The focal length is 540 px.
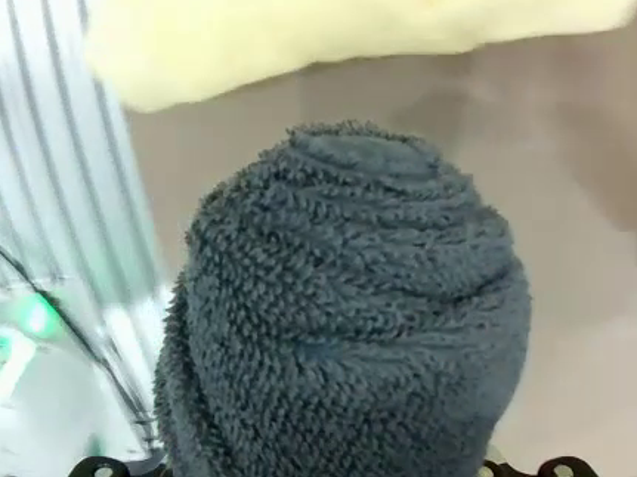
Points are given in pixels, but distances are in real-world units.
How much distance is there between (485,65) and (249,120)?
128 mm

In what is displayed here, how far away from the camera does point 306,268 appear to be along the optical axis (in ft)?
0.26

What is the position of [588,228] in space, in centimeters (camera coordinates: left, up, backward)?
(-17.5, 0.9, -31.8)

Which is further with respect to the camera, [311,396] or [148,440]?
[148,440]

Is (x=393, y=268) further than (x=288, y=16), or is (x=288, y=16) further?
(x=288, y=16)

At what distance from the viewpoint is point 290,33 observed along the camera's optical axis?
187 millimetres

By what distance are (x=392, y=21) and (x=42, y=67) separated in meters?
0.31

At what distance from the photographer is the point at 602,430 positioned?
0.41 m

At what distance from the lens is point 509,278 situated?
0.09 metres

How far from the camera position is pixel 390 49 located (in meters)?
0.21

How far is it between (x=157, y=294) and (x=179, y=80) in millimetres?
314

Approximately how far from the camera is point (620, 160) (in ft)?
0.98

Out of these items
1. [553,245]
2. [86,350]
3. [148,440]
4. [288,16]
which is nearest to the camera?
[288,16]

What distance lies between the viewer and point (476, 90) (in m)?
0.27

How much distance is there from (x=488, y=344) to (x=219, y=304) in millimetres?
43

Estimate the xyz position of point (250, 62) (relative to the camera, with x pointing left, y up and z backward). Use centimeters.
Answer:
(2.6, 6.7, -19.5)

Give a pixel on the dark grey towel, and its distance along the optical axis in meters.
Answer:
(343,356), 0.076 meters

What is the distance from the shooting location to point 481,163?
29.1 centimetres
